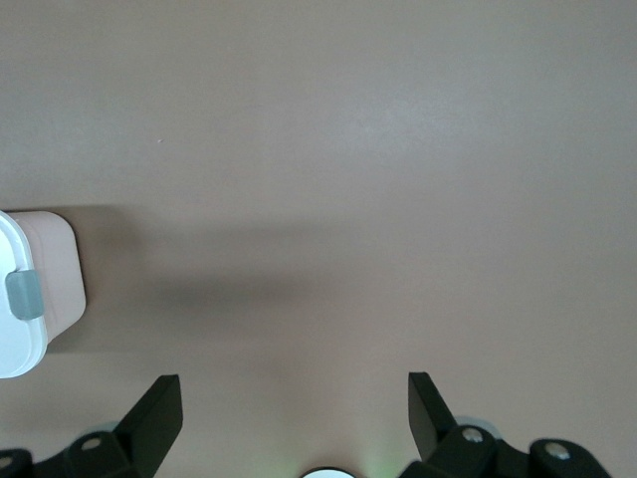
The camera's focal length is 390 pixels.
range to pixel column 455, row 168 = 59.1 centimetres.
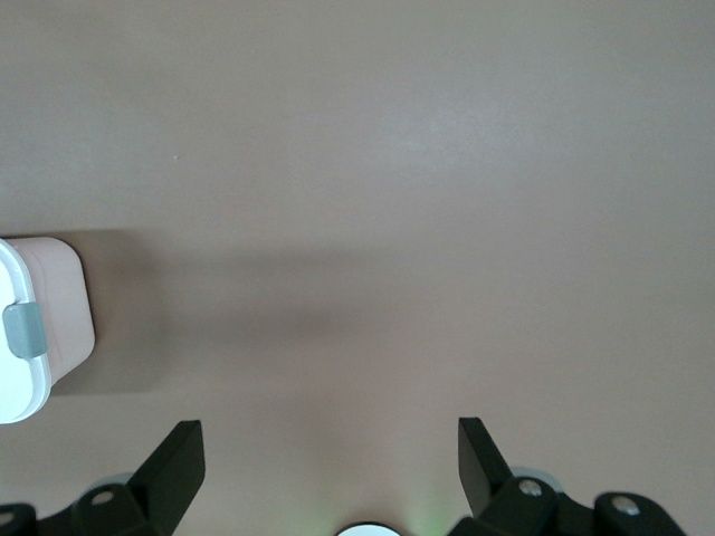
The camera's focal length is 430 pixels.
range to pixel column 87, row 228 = 63.0 centimetres.
